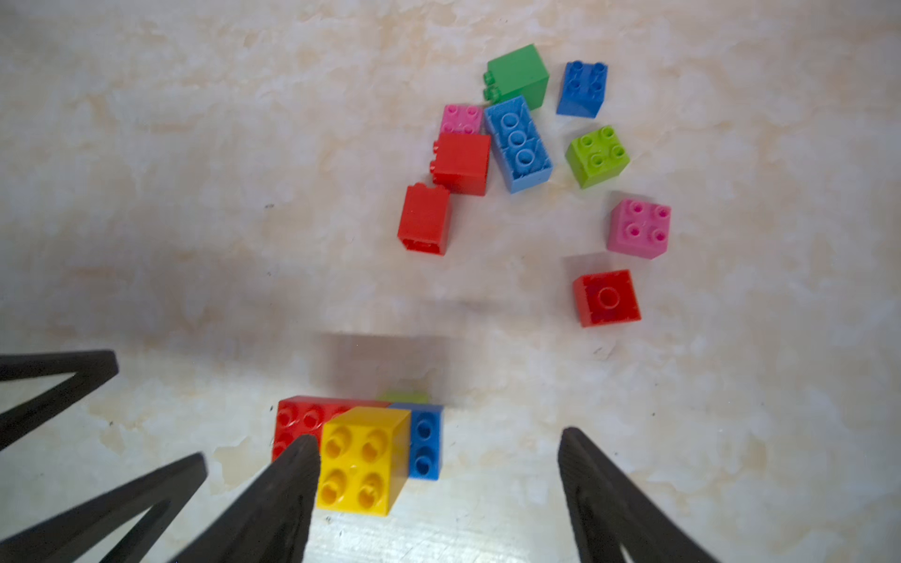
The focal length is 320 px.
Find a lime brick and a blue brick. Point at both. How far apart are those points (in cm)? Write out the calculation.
Lime brick: at (596, 153), depth ≈ 23.6 cm
Blue brick: at (517, 147), depth ≈ 24.2 cm
Difference in the image plane ≈ 5.8 cm
Depth difference = 24.2 - 23.6 = 0.6 cm
Total distance = sqrt(difference in the image plane^2 + depth difference^2) = sqrt(5.8^2 + 0.6^2) = 5.8 cm
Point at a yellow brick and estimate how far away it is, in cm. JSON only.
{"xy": [364, 450], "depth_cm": 13.8}
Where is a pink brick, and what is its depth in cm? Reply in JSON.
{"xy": [639, 219], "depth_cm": 22.1}
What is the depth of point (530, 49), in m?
0.25
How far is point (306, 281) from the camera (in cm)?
26.3
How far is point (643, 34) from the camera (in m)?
0.27
